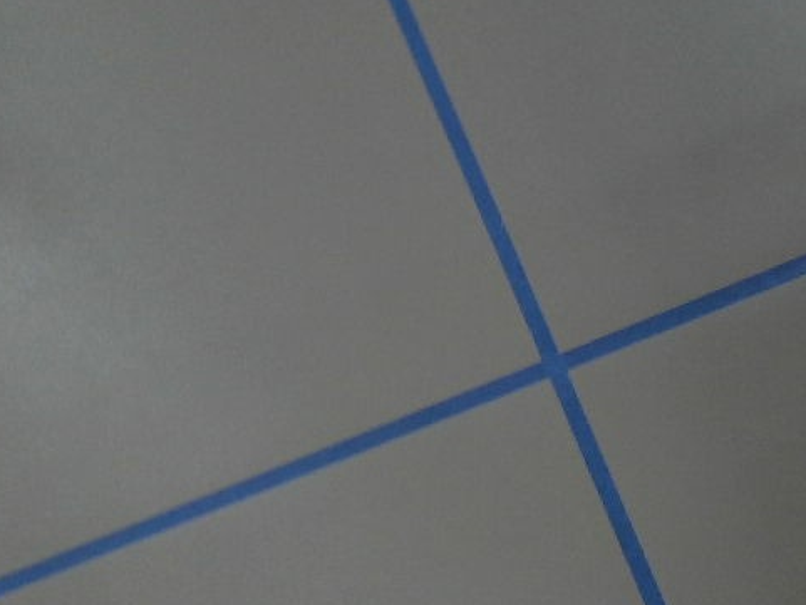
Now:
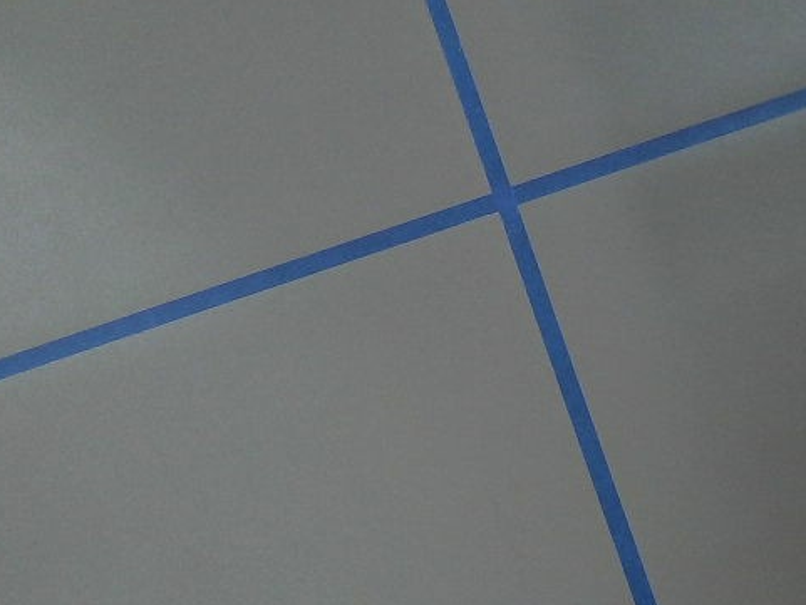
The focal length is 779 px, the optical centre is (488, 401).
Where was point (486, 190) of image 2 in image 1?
[536, 359]
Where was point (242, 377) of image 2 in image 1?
[319, 545]
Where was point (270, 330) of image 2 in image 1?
[342, 500]
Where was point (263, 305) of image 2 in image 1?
[335, 476]
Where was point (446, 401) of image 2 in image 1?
[510, 560]
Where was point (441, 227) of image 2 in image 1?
[496, 394]
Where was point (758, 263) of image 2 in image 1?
out of view
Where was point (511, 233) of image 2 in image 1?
[563, 397]
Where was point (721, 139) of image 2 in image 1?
[764, 294]
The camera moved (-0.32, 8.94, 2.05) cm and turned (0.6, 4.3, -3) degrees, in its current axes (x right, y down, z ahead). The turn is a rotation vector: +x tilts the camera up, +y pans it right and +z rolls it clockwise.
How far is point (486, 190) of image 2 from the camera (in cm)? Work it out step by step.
In image 1: (536, 359)
Lens distortion: small
Without the rotation = (536, 359) rotated by (-0.6, -4.3, 3) degrees = (479, 368)
Shift in y = 368 − 190 = 178 px
Pixels from centre = 368 − 401 = -33 px
Depth = (focal length × move down − pixels from centre × move ahead) ÷ shift = (779 × 8.94 − (-33) × 2.05) ÷ 178 = (6964.26 − (-67.65)) ÷ 178 = 7031.91 ÷ 178 = 39.5 cm
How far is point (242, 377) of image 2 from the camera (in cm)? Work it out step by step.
In image 1: (319, 545)
Lens distortion: small
Without the rotation = (319, 545) rotated by (-0.6, -4.3, 3) degrees = (249, 546)
Shift in y = 546 − 377 = 169 px
Pixels from centre = 546 − 401 = 145 px
Depth = (focal length × move down − pixels from centre × move ahead) ÷ shift = (779 × 8.94 − 145 × 2.05) ÷ 169 = (6964.26 − 297.25) ÷ 169 = 6667.01 ÷ 169 = 39.4 cm
